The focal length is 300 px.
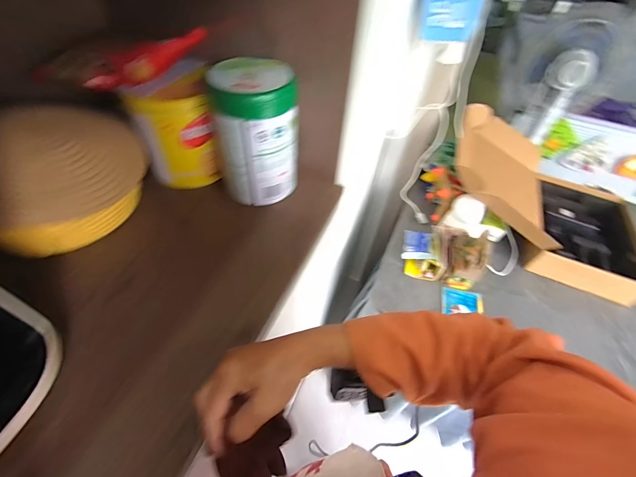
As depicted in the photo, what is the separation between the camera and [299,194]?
1.830 feet

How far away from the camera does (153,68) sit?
423 mm

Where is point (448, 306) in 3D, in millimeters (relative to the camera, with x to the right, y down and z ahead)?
(329, 172, 765)

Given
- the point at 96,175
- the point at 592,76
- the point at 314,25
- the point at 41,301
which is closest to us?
the point at 41,301

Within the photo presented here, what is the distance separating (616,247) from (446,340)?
0.959 metres

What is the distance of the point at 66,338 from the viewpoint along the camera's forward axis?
1.159 ft

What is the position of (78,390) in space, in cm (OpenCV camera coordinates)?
(-26.0, 16.5, 32.7)

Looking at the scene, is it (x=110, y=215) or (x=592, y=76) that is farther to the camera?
(x=592, y=76)

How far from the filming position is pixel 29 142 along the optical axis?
0.352 m

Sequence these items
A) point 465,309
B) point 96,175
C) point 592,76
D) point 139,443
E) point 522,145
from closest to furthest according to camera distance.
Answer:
1. point 139,443
2. point 96,175
3. point 465,309
4. point 522,145
5. point 592,76

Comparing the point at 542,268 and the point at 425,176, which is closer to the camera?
the point at 542,268

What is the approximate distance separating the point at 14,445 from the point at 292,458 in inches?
38.83

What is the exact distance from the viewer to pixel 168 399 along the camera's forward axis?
1.092 feet

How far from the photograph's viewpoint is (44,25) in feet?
1.856

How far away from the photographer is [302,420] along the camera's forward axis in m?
1.174

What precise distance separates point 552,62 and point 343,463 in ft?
5.982

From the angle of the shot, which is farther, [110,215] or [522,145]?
[522,145]

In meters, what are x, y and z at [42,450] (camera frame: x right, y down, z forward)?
(-0.269, 0.206, 0.294)

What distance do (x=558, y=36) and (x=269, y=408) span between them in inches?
77.81

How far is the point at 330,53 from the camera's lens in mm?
490

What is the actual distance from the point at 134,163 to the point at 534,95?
182.6 cm

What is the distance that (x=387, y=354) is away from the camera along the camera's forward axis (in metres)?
0.270

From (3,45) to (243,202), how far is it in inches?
18.79
